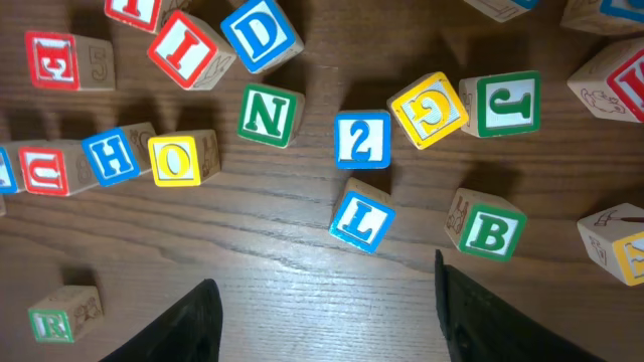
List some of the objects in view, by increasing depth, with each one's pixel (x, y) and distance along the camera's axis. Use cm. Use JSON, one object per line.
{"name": "wooden alphabet block", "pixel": [611, 84], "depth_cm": 15.5}
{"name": "wooden alphabet block", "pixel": [509, 104], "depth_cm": 16.3}
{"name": "wooden alphabet block", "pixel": [260, 31], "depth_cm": 16.7}
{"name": "wooden alphabet block", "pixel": [430, 110], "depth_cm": 16.7}
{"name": "wooden alphabet block", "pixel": [187, 49], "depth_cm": 17.3}
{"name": "wooden alphabet block", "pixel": [362, 139], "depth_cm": 17.5}
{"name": "wooden alphabet block", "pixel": [613, 237], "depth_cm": 17.7}
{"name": "wooden alphabet block", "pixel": [270, 116], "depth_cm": 17.7}
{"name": "wooden alphabet block", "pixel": [478, 223], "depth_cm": 18.1}
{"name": "wooden alphabet block", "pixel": [55, 60], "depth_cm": 18.3}
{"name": "wooden alphabet block", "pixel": [364, 213], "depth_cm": 18.6}
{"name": "wooden alphabet block", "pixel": [188, 158], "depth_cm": 18.9}
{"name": "wooden alphabet block", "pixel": [115, 156], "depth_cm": 19.4}
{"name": "wooden alphabet block", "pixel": [57, 167], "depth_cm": 20.1}
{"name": "wooden alphabet block", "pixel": [69, 313], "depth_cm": 23.5}

